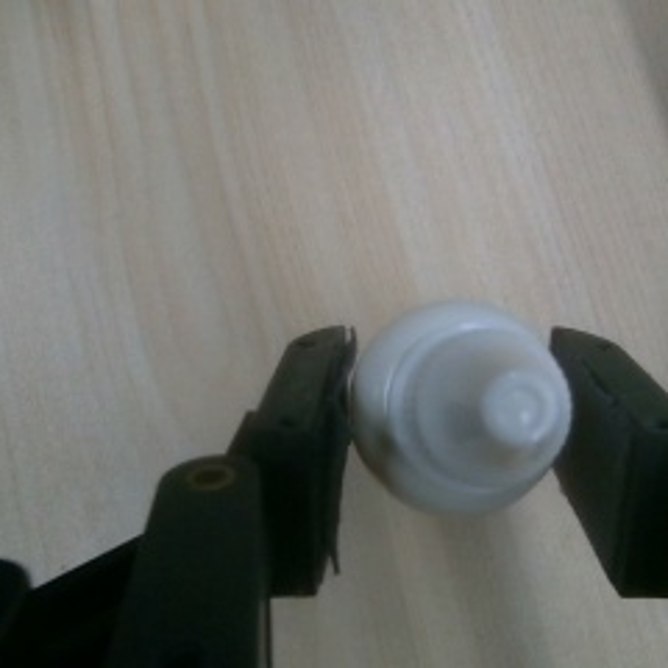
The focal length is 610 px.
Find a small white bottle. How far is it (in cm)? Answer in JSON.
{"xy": [463, 407], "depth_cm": 7.8}
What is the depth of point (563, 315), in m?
0.135
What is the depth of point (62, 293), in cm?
13.3
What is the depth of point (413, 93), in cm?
14.0
